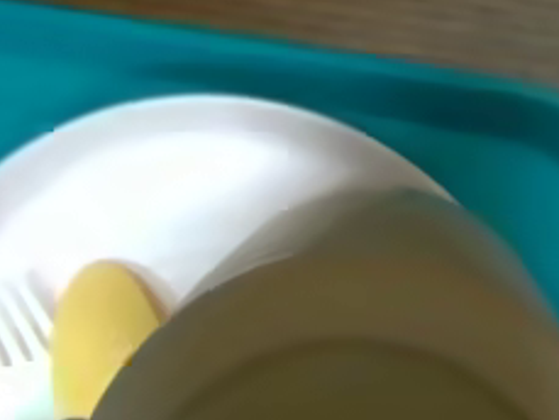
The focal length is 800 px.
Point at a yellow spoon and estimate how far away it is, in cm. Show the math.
Position in the image: (108, 313)
Edges: (52, 385), (135, 276)
Size in pixels = sqrt((135 - 52)**2 + (385 - 276)**2) = 137 px
Actual size ~ 3.8 cm
Depth = focal length * actual size / size in pixels = 800 * 3.8 / 137 = 22.2 cm
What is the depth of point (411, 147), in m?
0.220
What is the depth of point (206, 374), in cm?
6.9
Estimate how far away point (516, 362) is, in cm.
6.9
